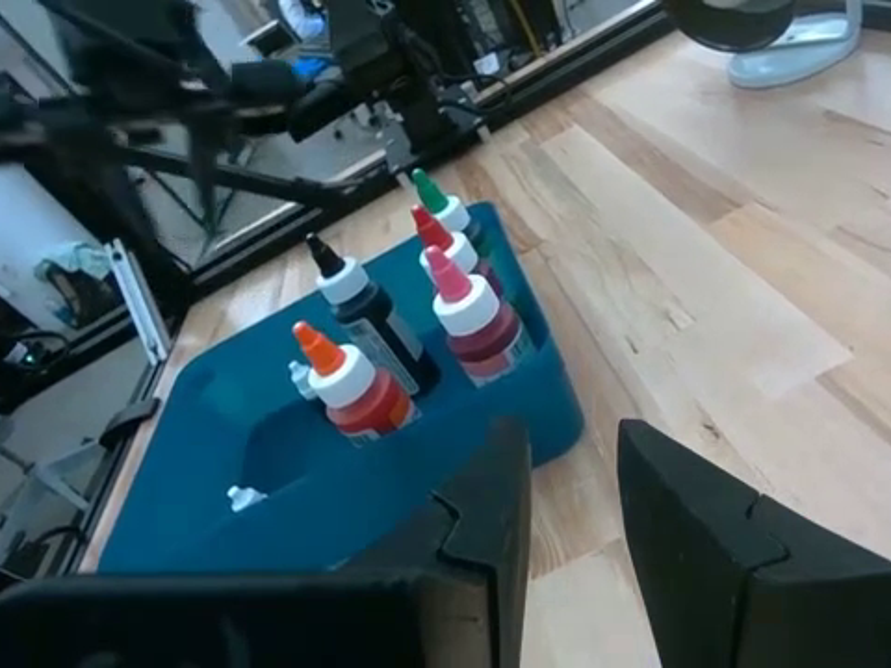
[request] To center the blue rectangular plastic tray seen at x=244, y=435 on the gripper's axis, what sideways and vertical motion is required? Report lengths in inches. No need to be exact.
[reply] Move the gripper 8 inches left and 6 inches down.
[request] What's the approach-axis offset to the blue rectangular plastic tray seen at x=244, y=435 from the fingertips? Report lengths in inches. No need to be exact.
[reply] Roughly 11 inches ahead of the tips.
